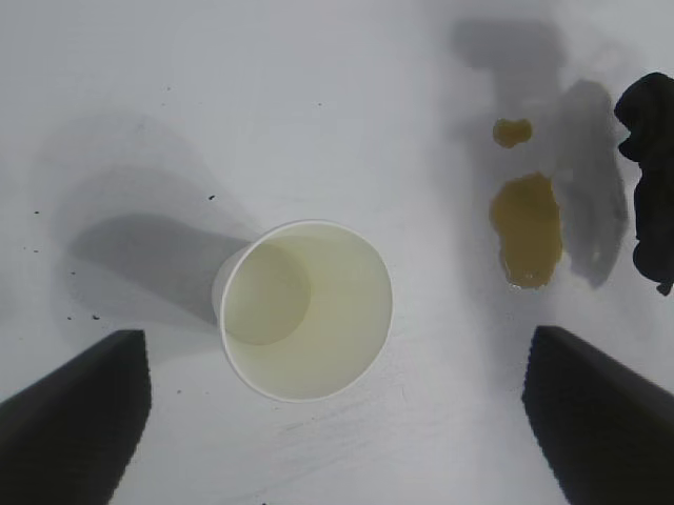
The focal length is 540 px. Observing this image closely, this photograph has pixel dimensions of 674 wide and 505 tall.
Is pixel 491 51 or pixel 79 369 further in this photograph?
pixel 491 51

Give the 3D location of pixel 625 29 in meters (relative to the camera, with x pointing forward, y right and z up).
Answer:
(0.393, 0.202, 0.150)

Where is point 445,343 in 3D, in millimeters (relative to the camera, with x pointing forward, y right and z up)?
(326, 61, -63)

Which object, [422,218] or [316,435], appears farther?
[422,218]

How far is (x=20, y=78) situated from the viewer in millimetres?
237

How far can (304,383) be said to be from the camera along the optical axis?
228 millimetres

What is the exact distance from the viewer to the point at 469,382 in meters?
0.332

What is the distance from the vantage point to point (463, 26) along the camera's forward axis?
336mm

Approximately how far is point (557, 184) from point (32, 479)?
35.1cm

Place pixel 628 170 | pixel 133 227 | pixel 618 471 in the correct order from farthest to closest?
pixel 628 170, pixel 133 227, pixel 618 471

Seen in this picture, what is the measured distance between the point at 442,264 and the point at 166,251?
158 mm

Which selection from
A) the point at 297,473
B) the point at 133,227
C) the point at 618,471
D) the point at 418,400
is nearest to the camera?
the point at 618,471

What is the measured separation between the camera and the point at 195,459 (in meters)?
0.264

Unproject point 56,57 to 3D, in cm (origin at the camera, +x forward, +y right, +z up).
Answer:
(24.3, -12.7, 8.0)

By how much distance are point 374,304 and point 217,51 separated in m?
0.149

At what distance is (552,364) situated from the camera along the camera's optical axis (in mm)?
112

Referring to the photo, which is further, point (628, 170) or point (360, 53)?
point (628, 170)

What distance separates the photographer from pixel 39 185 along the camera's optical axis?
0.239 meters

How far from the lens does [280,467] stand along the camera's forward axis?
281 millimetres

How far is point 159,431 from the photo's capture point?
0.843 ft

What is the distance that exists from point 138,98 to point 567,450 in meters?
0.231

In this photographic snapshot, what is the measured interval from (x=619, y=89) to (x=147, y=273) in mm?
342

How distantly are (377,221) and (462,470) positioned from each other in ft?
0.524
